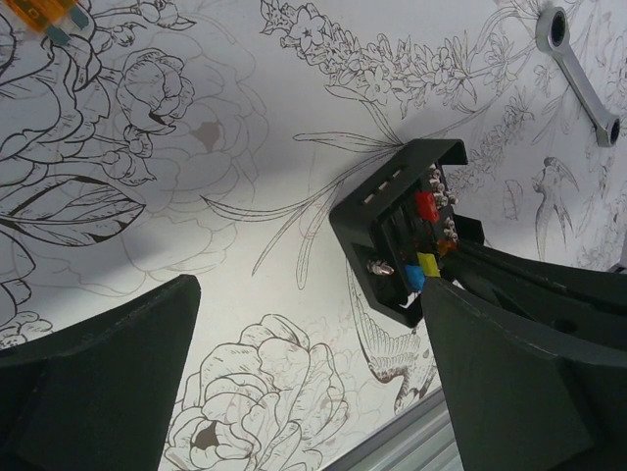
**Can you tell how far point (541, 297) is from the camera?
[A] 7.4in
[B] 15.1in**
A

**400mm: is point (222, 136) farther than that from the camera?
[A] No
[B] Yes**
A

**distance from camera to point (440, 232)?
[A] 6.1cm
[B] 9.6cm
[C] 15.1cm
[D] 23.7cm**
D

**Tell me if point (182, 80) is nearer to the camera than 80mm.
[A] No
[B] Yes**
A

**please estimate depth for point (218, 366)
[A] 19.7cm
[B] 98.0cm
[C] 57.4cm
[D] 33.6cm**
A

